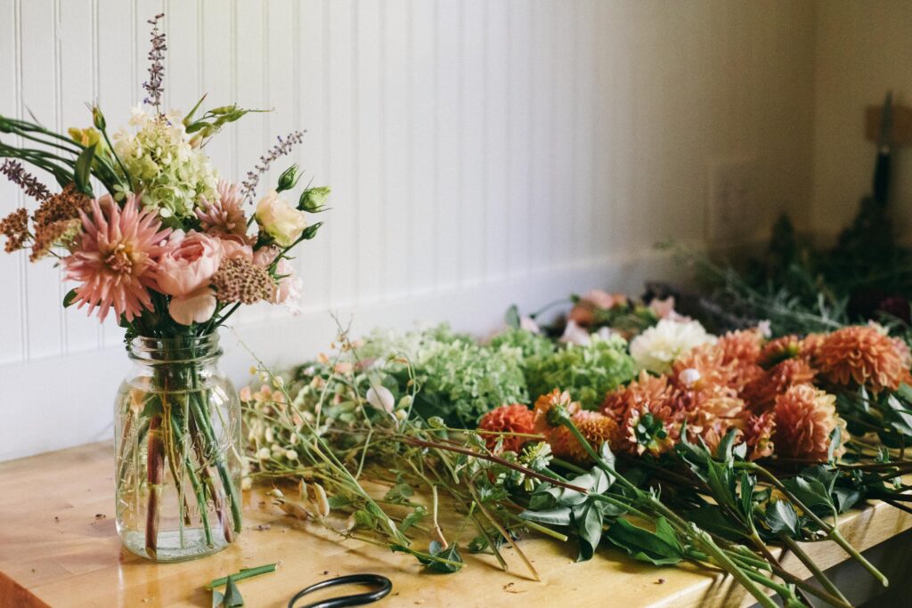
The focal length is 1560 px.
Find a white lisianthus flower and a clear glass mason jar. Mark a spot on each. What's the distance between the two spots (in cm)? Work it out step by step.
White lisianthus flower: pixel (667, 344), depth: about 157.6 cm
Clear glass mason jar: pixel (178, 451), depth: about 120.3 cm
Difference in the image plane: about 43.5 cm
Depth difference = 157.6 - 120.3 = 37.3 cm
Straight-line distance = sqrt(difference in the image plane^2 + depth difference^2) = sqrt(43.5^2 + 37.3^2) = 57.3 cm
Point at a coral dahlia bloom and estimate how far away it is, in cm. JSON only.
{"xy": [117, 258], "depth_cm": 111.4}
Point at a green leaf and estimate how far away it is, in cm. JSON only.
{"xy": [645, 543], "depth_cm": 120.9}
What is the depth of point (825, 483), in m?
1.281
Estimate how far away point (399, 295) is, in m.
1.722
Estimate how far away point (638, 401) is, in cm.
134.5
